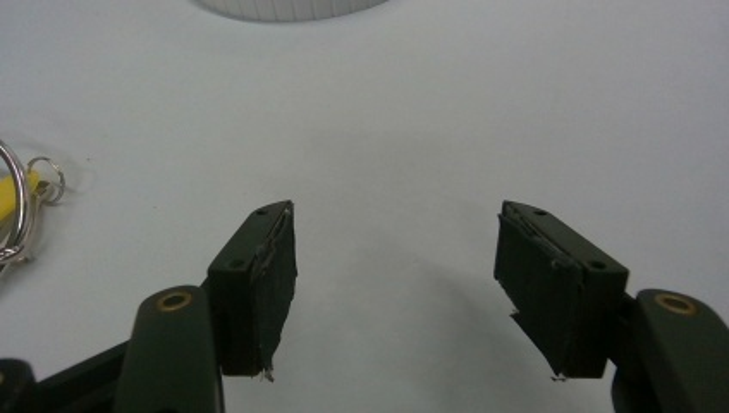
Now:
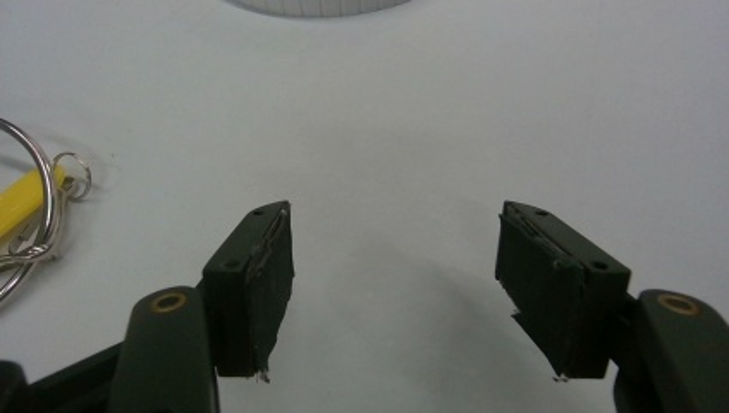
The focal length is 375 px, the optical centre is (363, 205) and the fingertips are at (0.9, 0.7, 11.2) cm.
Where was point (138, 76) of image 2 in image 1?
[114, 82]
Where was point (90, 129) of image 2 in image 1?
[65, 135]
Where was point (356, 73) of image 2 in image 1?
[333, 75]
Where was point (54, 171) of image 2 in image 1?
[28, 175]
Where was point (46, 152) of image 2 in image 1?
[20, 158]
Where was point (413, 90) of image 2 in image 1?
[392, 90]
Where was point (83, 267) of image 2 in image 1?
[57, 269]
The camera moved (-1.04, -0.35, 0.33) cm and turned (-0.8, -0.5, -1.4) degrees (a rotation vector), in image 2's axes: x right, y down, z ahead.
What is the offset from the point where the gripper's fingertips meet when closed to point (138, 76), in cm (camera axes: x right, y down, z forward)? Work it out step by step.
Same point in image 1: (114, 82)
Lens distortion: small
Corrected for the turn = (114, 82) rotated by (0.8, 0.5, 1.4) degrees = (121, 71)
Parallax in x = 121 - 138 = -17 px
Pixels from centre = 121 - 363 = -242 px
Depth = (focal length * move right - pixels from centre * move ahead) / parallax = (375 * (-1.04) - (-242) * 0.33) / (-17) = (-390 - (-79.86)) / (-17) = -310.14 / (-17) = 18.2 cm
Right of the camera: about -11.1 cm
Down from the camera: about -6.3 cm
Offset = (right, down, depth) - fingertips = (-11.1, -6.3, 18.2) - (0.9, 0.7, 11.2) = (-12.0, -7.0, 7.0) cm
If I closed now, would that point be between the fingertips? no
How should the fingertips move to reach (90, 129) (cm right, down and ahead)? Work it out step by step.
Same point in image 1: (65, 135)
Lens distortion: small
Corrected for the turn = (65, 135) rotated by (0.8, 0.5, 1.4) degrees = (71, 123)
Parallax in x = 71 - 90 = -19 px
Pixels from centre = 71 - 363 = -292 px
Depth = (focal length * move right - pixels from centre * move ahead) / parallax = (375 * (-1.04) - (-292) * 0.33) / (-19) = (-390 - (-96.36)) / (-19) = -293.64 / (-19) = 15.5 cm
Right of the camera = (x - centre x) * depth / focal length = (90 - 363) * 15.5 / 375 = -11.3 cm
Down from the camera = (y - centre y) * depth / focal length = (129 - 205) * 15.5 / 375 = -3.1 cm
Offset = (right, down, depth) - fingertips = (-11.3, -3.1, 15.5) - (0.9, 0.7, 11.2) = (-12.2, -3.8, 4.3) cm
If I closed now, would that point be between the fingertips? no
